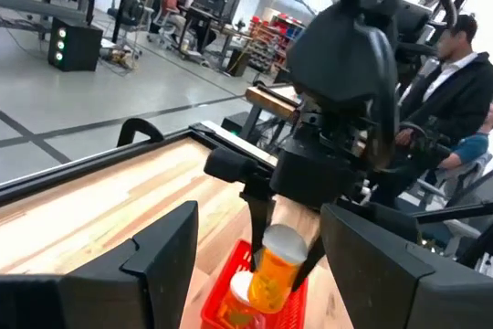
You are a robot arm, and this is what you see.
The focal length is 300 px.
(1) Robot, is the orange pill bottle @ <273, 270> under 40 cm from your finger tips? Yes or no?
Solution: yes
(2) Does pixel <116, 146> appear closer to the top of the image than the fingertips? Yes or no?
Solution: yes
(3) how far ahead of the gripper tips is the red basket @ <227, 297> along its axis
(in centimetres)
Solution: 16.6 cm
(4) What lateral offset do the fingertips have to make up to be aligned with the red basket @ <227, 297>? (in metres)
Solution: left by 0.020 m
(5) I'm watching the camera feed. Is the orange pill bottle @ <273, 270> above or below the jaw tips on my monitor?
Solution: below
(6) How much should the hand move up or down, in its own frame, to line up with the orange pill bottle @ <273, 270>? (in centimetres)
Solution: down by 11.8 cm
